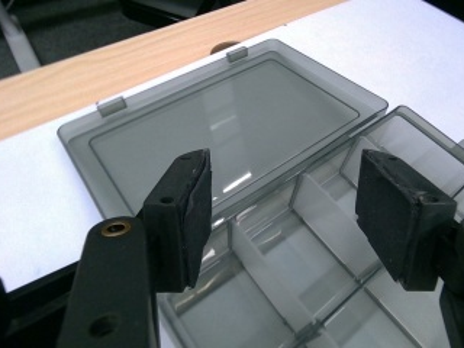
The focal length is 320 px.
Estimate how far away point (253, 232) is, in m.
0.198
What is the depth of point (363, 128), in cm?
20.7
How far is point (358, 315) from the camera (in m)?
0.176
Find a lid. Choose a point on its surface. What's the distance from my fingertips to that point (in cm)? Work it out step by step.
Where the fingertips would meet: pixel (293, 179), depth ≈ 11.2 cm
Lid: pixel (261, 106), depth ≈ 26.0 cm
Ahead = object depth − fingertip depth = 26.0 − 11.2 = 14.8 cm
Right of the fingertips ≈ -1.3 cm
Down from the fingertips ≈ -5.8 cm
Total distance = √(ahead² + right² + down²) = √(14.8² + (-1.3)² + (-5.8)²) = 15.9 cm
